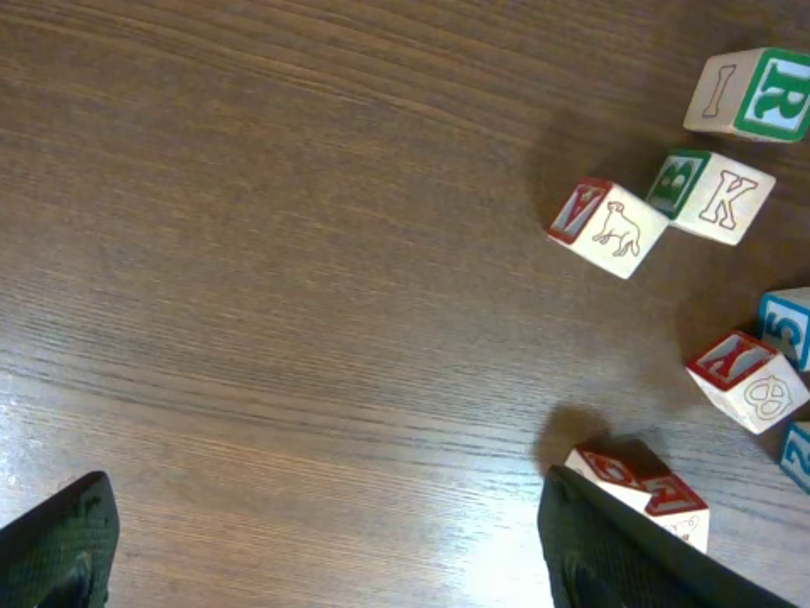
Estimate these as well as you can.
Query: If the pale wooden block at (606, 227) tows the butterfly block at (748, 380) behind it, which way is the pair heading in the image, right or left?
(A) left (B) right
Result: (A) left
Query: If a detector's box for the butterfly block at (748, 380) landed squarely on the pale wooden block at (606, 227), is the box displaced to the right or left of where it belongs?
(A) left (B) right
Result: (A) left
